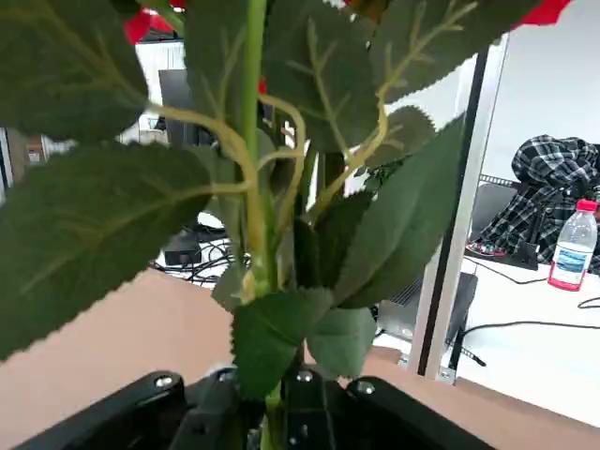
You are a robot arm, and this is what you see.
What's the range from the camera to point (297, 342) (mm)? 94 millimetres
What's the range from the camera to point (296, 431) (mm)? 79 millimetres
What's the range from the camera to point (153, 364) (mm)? 488 millimetres
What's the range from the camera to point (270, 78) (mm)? 82 millimetres
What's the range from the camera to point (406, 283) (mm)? 96 millimetres
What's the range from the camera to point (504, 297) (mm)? 795 millimetres
